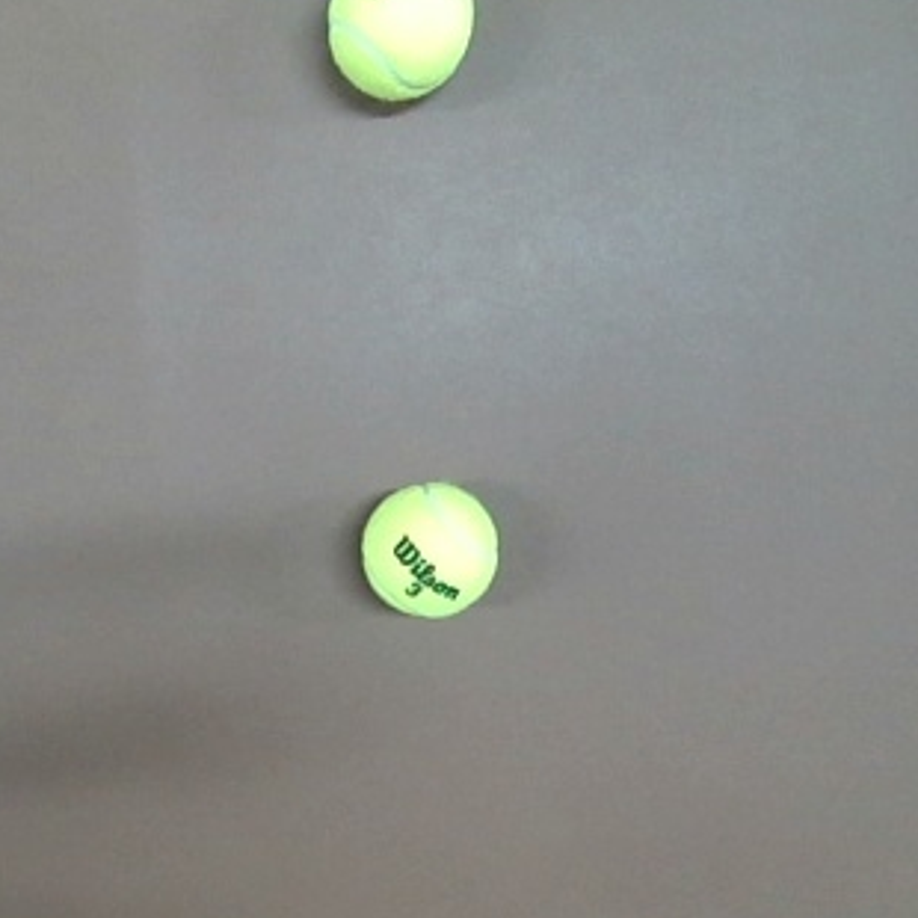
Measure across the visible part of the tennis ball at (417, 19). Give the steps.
Actual span ~ 6.5 cm
Endpoints: (330, 19), (472, 19)
Apparent span = 472 - 330 = 142 px
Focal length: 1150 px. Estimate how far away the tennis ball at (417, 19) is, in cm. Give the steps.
Distance = focal length * actual span / apparent span = 1150 * 6.5 / 142 = 52.6 cm
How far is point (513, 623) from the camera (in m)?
0.624
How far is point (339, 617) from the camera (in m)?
0.625
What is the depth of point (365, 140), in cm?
57.8
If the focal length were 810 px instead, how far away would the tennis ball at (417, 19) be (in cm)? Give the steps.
Distance = focal length * actual span / apparent span = 810 * 6.5 / 142 = 37.1 cm
